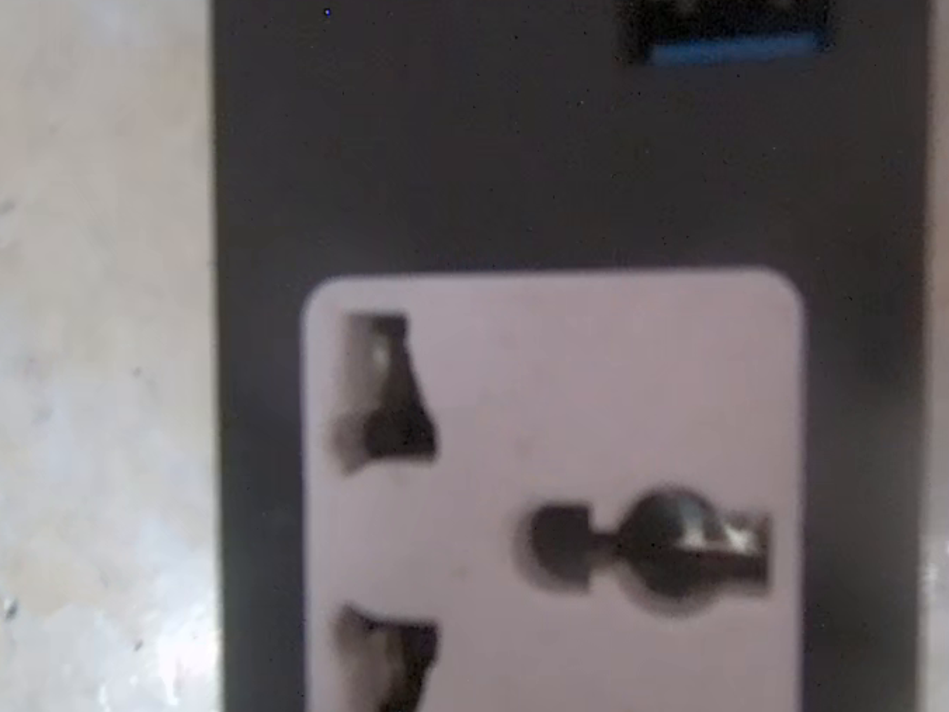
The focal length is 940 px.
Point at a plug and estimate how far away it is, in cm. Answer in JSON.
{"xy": [552, 430], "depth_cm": 6.3}
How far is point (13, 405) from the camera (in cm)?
12.6
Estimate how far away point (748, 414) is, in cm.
6.0
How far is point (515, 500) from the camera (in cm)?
6.3
